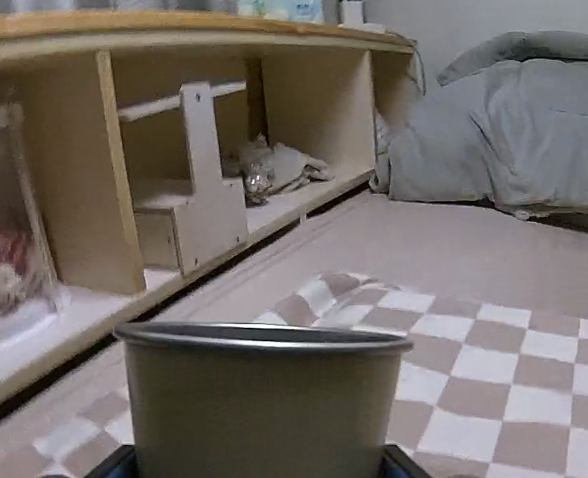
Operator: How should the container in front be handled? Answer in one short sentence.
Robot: Grip it firmly by its sides and keep it upright.
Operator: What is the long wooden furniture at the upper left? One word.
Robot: Shelf
Operator: Is the wooden shelf near (108,128) out past 1 metre from the camera?
Robot: no
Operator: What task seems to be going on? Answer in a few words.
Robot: Holding or moving a metal-rimmed cup
